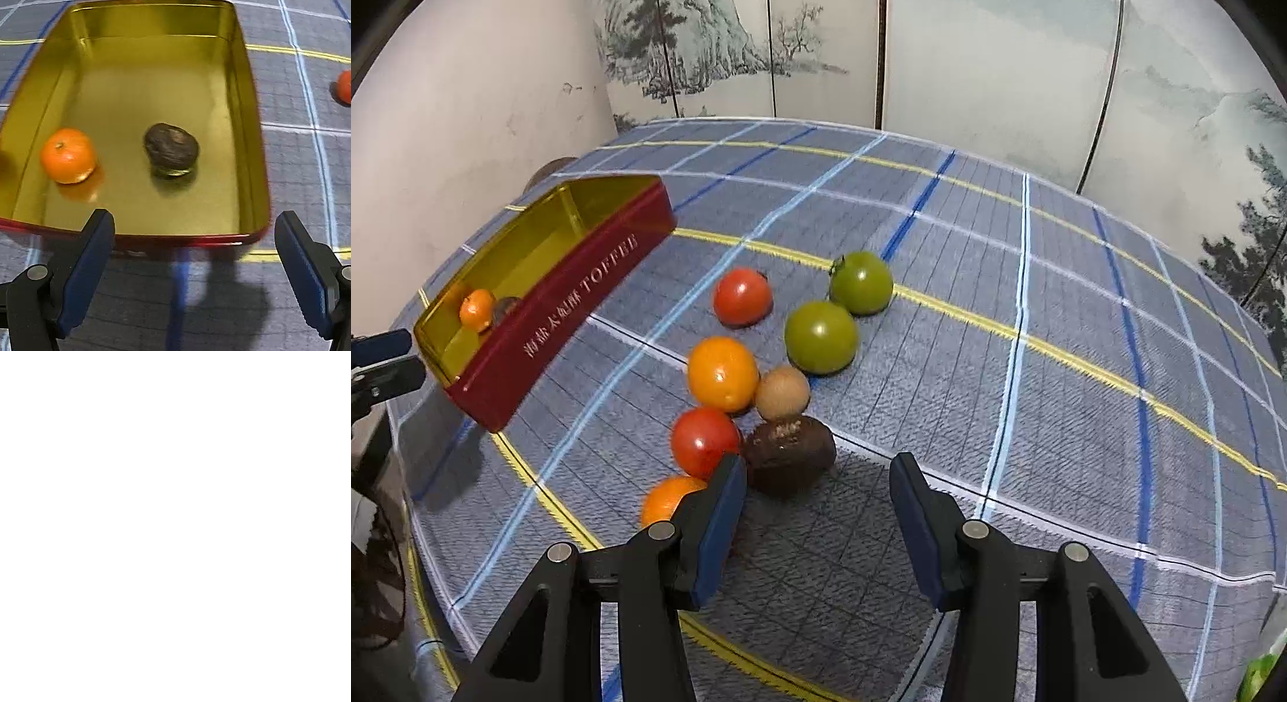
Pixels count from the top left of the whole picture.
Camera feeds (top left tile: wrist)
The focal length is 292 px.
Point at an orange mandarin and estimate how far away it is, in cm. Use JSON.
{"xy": [68, 156], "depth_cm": 18.3}
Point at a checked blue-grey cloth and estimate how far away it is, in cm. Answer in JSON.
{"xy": [311, 16], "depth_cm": 36.3}
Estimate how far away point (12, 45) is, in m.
0.309
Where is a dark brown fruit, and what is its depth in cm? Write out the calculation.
Position in the image: (172, 148)
Opposite edges: (143, 147), (198, 158)
Span in the image = sqrt((198 - 143)**2 + (158 - 147)**2) = 56 px
Physical span ~ 3.7 cm
Distance from the camera = focal length * physical span / span in the image = 292 * 3.7 / 56 = 19.3 cm
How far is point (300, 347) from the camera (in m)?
0.138
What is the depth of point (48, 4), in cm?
37.0
